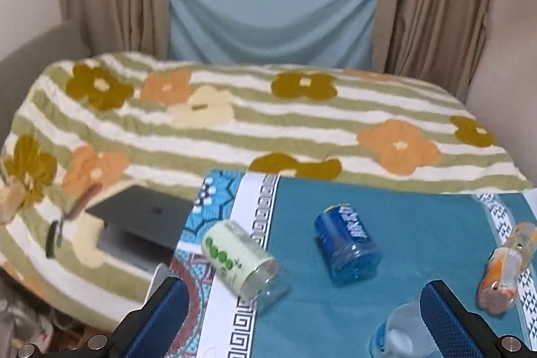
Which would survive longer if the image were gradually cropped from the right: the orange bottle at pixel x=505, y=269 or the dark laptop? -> The dark laptop.
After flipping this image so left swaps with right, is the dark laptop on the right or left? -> Right.
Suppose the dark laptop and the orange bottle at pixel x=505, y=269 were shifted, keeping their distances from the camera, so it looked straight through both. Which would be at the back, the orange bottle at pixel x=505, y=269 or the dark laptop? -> The dark laptop.
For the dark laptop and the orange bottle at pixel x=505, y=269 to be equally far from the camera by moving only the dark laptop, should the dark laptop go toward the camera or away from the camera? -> Toward the camera.
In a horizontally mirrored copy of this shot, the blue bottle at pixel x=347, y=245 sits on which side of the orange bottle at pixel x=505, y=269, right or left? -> Right.
